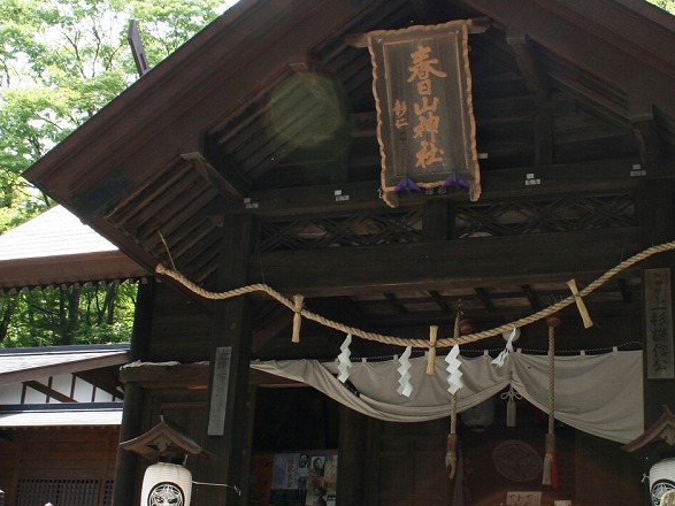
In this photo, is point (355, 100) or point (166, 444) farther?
point (355, 100)

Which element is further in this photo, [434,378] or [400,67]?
[434,378]

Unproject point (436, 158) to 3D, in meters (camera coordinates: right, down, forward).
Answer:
(0.85, -0.81, 8.84)

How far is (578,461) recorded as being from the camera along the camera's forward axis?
11.5 m

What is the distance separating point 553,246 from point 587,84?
4.50 ft

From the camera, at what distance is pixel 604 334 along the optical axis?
11.4 m

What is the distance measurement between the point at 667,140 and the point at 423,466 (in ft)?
17.7

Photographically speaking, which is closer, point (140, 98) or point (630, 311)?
point (140, 98)

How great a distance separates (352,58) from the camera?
969 cm

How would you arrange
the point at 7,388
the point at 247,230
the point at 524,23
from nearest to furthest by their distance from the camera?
the point at 524,23 → the point at 247,230 → the point at 7,388

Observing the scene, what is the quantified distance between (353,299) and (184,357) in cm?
241

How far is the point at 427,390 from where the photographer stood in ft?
36.4

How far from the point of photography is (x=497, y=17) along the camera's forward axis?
325 inches

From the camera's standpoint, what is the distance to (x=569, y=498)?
11.7 meters

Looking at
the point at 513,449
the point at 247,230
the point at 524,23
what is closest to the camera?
the point at 524,23

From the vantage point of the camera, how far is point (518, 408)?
40.8 ft

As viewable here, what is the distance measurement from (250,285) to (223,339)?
544 millimetres

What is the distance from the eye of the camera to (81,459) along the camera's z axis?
16.6 m

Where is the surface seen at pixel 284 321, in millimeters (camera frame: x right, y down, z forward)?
(-593, 772, 11748)

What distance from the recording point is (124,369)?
504 inches

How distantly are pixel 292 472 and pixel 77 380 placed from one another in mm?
5475

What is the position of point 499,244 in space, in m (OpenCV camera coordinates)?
(1.39, -0.07, 8.83)

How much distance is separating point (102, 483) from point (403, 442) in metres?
6.03
